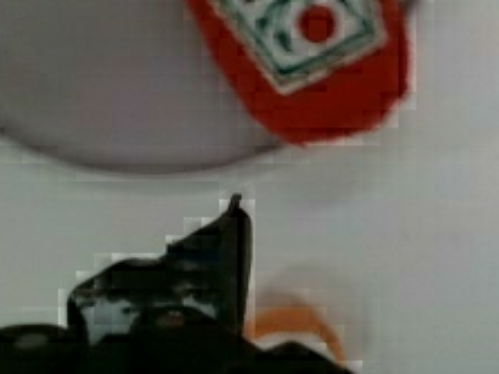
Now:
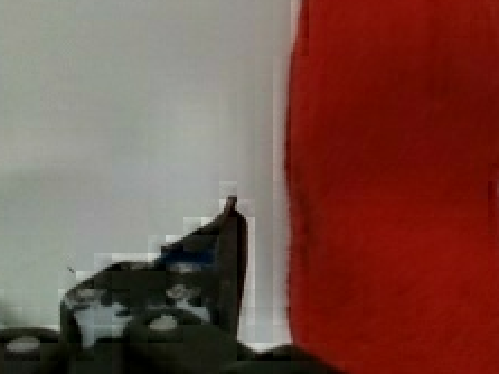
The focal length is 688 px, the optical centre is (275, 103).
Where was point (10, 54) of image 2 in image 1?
out of view
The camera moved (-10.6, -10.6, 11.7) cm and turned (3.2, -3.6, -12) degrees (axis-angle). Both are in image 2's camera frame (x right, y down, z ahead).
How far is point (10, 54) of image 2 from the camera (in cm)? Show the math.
In image 1: out of view, so can't triangulate
Depth ≈ 21.0 cm
